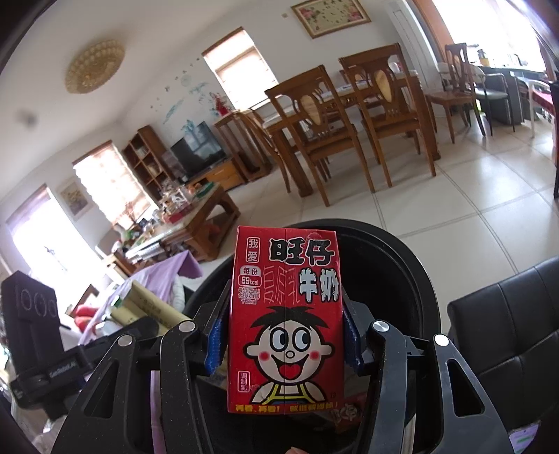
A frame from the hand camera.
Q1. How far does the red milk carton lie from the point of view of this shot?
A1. About 105 mm

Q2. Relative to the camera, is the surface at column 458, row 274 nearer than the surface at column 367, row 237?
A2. No

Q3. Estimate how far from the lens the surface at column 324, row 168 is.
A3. About 2132 mm

